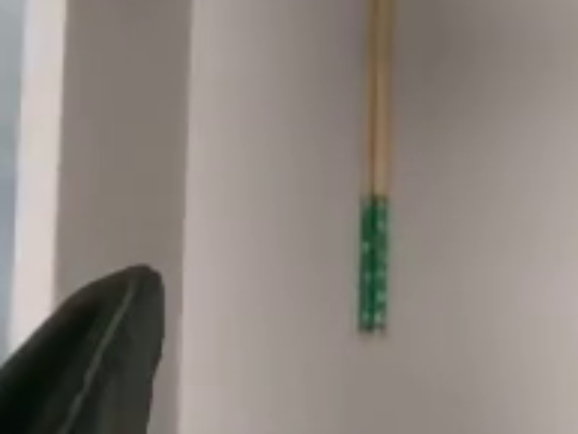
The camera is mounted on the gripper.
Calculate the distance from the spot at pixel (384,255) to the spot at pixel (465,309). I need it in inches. It comes to 2.1 in.
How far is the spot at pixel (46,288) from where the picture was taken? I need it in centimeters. Somewhere near 43.8 cm.
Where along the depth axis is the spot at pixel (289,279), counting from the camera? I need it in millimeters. Roughly 553 mm from the viewpoint.
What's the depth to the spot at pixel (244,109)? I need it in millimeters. About 567 mm from the camera.
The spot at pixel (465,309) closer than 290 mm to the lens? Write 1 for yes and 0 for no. 0
